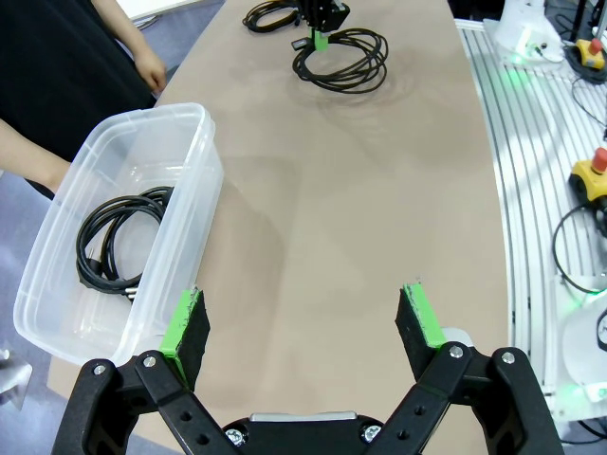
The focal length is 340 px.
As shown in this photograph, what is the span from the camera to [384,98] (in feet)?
1.669

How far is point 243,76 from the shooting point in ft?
1.963

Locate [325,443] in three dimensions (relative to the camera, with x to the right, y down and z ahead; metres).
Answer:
(0.005, 0.050, 0.071)

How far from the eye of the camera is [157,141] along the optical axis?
458 millimetres

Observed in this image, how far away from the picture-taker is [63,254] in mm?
387

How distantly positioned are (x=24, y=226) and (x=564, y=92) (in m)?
2.936

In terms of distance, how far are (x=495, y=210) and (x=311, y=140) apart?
274 mm

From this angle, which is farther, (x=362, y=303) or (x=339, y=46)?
(x=339, y=46)

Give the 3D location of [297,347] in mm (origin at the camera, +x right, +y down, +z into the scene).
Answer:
(-6, 123, 357)

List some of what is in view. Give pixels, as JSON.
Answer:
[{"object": "clear plastic bin", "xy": [203, 171]}]

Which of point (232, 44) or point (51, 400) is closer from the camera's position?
point (232, 44)

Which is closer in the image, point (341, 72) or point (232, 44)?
point (341, 72)

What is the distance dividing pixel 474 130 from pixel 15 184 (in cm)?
316.2

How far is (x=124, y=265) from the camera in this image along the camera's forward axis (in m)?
0.431

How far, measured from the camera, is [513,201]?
0.546 m

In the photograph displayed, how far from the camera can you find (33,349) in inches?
57.20

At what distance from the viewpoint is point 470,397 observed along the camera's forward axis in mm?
94

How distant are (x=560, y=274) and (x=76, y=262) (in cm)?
74.3
